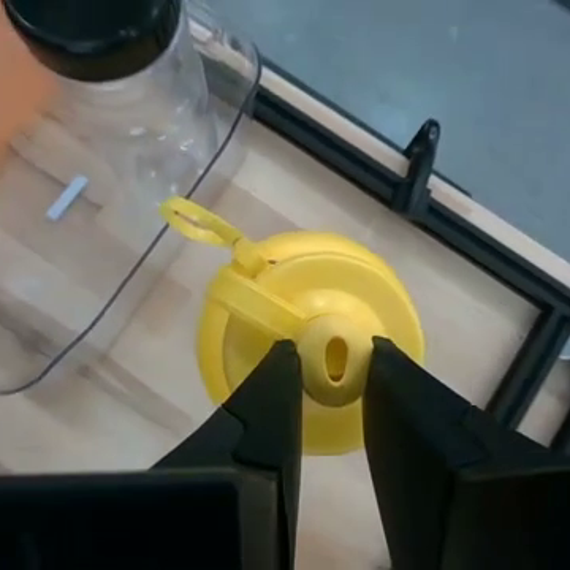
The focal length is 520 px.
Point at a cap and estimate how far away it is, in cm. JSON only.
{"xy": [95, 40], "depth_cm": 19.3}
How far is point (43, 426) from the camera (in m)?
0.367
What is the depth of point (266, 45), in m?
1.383
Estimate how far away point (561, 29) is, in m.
1.433
